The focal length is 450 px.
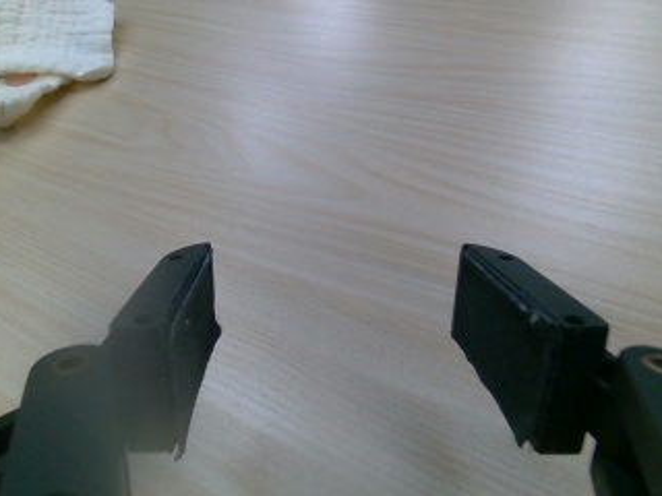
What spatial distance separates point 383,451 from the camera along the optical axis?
123 millimetres

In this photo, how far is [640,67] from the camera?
0.256 metres

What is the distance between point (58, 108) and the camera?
9.63 inches

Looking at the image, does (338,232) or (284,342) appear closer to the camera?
(284,342)

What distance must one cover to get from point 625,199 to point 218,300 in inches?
6.47

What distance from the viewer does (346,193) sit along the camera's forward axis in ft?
0.633

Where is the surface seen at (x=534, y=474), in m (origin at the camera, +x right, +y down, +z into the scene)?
(0.052, 0.059, 0.120)

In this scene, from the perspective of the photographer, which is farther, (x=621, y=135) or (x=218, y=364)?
(x=621, y=135)

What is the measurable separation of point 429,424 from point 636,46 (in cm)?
26.4

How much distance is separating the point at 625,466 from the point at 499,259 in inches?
1.59

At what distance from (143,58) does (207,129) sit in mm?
102

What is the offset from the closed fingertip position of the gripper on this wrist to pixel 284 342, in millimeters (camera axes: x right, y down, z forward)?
(-15, 24, 33)

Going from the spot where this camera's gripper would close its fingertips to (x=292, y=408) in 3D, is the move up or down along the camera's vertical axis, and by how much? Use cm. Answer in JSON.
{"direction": "down", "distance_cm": 4.1}

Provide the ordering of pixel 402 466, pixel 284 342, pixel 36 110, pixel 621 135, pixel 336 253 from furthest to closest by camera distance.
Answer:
pixel 36 110
pixel 621 135
pixel 336 253
pixel 284 342
pixel 402 466

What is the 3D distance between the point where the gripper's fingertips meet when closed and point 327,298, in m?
0.046

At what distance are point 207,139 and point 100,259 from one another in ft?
0.274

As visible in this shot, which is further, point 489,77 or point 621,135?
point 489,77

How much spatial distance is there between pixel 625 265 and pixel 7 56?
0.362 meters

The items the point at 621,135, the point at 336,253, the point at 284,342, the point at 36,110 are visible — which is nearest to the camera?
the point at 284,342

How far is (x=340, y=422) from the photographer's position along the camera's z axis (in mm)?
128

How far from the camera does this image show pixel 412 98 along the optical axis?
242 mm

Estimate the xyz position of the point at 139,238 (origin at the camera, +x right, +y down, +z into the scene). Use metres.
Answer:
(-0.078, -0.004, 0.176)

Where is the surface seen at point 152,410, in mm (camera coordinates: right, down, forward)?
(-28, 25, 68)

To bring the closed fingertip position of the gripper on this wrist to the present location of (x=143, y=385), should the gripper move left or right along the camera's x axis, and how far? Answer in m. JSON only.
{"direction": "left", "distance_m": 0.028}

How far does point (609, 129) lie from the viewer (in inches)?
8.63

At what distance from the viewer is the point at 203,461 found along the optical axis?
0.396 ft

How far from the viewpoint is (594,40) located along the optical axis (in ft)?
0.913
